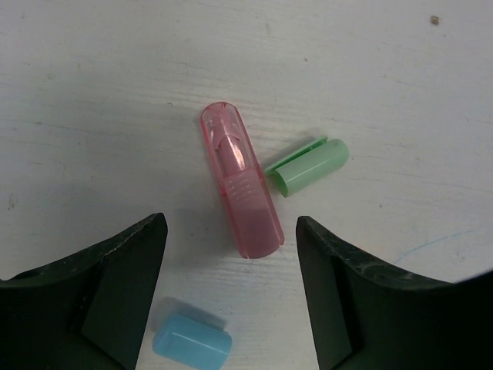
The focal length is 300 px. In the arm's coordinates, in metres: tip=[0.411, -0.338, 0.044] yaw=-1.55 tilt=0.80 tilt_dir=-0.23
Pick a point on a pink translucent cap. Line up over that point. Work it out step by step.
Pink translucent cap: pixel (240, 189)
Going straight down, the gripper lands at: (224, 216)
Offset right in the image ≈ 0.007 m
Offset up in the image ≈ 0.015 m
Image right, in the arm's axes = (cos(yaw), sin(yaw)) = (cos(-1.55), sin(-1.55)) = (0.021, -1.000)
Image up, in the arm's axes = (-sin(yaw), cos(yaw)) = (1.000, 0.021)
Move = offset right * image right + offset up * image up = 0.007 * (0.021, -1.000) + 0.015 * (1.000, 0.021) = (0.015, -0.007) m
New position = tip + move = (0.411, -0.338) + (0.015, -0.007) = (0.426, -0.345) m
Distance to move = sqrt(0.015^2 + (-0.007)^2) = 0.017 m
Lined up before the move (within 0.02 m)? 0.017 < 0.02, so yes
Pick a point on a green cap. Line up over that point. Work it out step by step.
Green cap: pixel (310, 165)
Going straight down, the gripper lands at: (224, 216)
Offset right in the image ≈ 0.042 m
Offset up in the image ≈ 0.027 m
Image right, in the arm's axes = (cos(yaw), sin(yaw)) = (cos(-1.55), sin(-1.55)) = (0.021, -1.000)
Image up, in the arm's axes = (-sin(yaw), cos(yaw)) = (1.000, 0.021)
Move = offset right * image right + offset up * image up = 0.042 * (0.021, -1.000) + 0.027 * (1.000, 0.021) = (0.028, -0.041) m
New position = tip + move = (0.411, -0.338) + (0.028, -0.041) = (0.439, -0.379) m
Distance to move = sqrt(0.028^2 + (-0.041)^2) = 0.050 m
Lined up before the move (within 0.02 m)? 0.050 >= 0.02, so no
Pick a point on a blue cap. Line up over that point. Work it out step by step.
Blue cap: pixel (191, 340)
Going straight down, the gripper lands at: (224, 216)
Offset right in the image ≈ -0.019 m
Offset up in the image ≈ -0.066 m
Image right, in the arm's axes = (cos(yaw), sin(yaw)) = (cos(-1.55), sin(-1.55)) = (0.021, -1.000)
Image up, in the arm's axes = (-sin(yaw), cos(yaw)) = (1.000, 0.021)
Move = offset right * image right + offset up * image up = -0.019 * (0.021, -1.000) + (-0.066) * (1.000, 0.021) = (-0.066, 0.018) m
New position = tip + move = (0.411, -0.338) + (-0.066, 0.018) = (0.345, -0.320) m
Distance to move = sqrt((-0.066)^2 + 0.018^2) = 0.068 m
Lined up before the move (within 0.02 m)? 0.068 >= 0.02, so no
